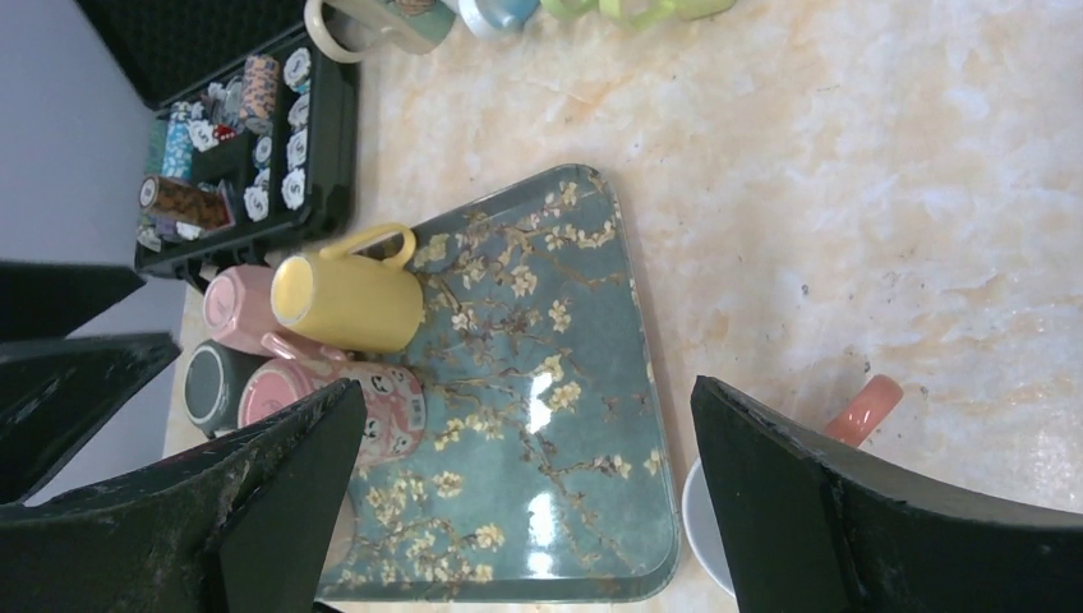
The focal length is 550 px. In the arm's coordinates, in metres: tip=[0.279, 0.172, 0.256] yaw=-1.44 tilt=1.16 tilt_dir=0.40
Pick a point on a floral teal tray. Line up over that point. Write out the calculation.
Floral teal tray: at (524, 511)
Going straight down, the gripper lands at: (727, 411)
Offset right in the image ≈ -0.153 m
Offset up in the image ≈ -0.071 m
Image right, in the arm's axes = (cos(yaw), sin(yaw)) = (cos(-1.44), sin(-1.44)) = (0.130, -0.991)
Image up, in the arm's axes = (-sin(yaw), cos(yaw)) = (0.991, 0.130)
Move = offset right × image right + offset up × image up = -0.153 × (0.130, -0.991) + (-0.071) × (0.991, 0.130) = (-0.090, 0.142) m
New position = tip + move = (0.279, 0.172) + (-0.090, 0.142) = (0.189, 0.314) m
Distance to move = √((-0.090)² + 0.142²) = 0.168 m
Lined up before moving (within 0.02 m)? 0.168 ≥ 0.02, so no
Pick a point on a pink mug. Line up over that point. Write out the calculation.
Pink mug: at (238, 316)
Going straight down, the gripper lands at: (727, 411)
Offset right in the image ≈ -0.352 m
Offset up in the image ≈ 0.077 m
Image right, in the arm's axes = (cos(yaw), sin(yaw)) = (cos(-1.44), sin(-1.44)) = (0.130, -0.991)
Image up, in the arm's axes = (-sin(yaw), cos(yaw)) = (0.991, 0.130)
Move = offset right × image right + offset up × image up = -0.352 × (0.130, -0.991) + 0.077 × (0.991, 0.130) = (0.031, 0.359) m
New position = tip + move = (0.279, 0.172) + (0.031, 0.359) = (0.310, 0.531) m
Distance to move = √(0.031² + 0.359²) = 0.360 m
Lined up before moving (within 0.02 m)? 0.360 ≥ 0.02, so no
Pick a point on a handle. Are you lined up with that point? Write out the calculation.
Handle: at (351, 243)
Going straight down, the gripper lands at: (727, 411)
Offset right in the image ≈ -0.264 m
Offset up in the image ≈ 0.134 m
Image right, in the arm's axes = (cos(yaw), sin(yaw)) = (cos(-1.44), sin(-1.44)) = (0.130, -0.991)
Image up, in the arm's axes = (-sin(yaw), cos(yaw)) = (0.991, 0.130)
Move = offset right × image right + offset up × image up = -0.264 × (0.130, -0.991) + 0.134 × (0.991, 0.130) = (0.098, 0.279) m
New position = tip + move = (0.279, 0.172) + (0.098, 0.279) = (0.377, 0.451) m
Distance to move = √(0.098² + 0.279²) = 0.296 m
Lined up (within 0.02 m)? 0.296 ≥ 0.02, so no
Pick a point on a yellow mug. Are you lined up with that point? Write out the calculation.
Yellow mug: at (344, 294)
Going straight down, the gripper lands at: (727, 411)
Offset right in the image ≈ -0.261 m
Offset up in the image ≈ 0.090 m
Image right, in the arm's axes = (cos(yaw), sin(yaw)) = (cos(-1.44), sin(-1.44)) = (0.130, -0.991)
Image up, in the arm's axes = (-sin(yaw), cos(yaw)) = (0.991, 0.130)
Move = offset right × image right + offset up × image up = -0.261 × (0.130, -0.991) + 0.090 × (0.991, 0.130) = (0.055, 0.270) m
New position = tip + move = (0.279, 0.172) + (0.055, 0.270) = (0.334, 0.442) m
Distance to move = √(0.055² + 0.270²) = 0.276 m
Lined up (within 0.02 m)? 0.276 ≥ 0.02, so no
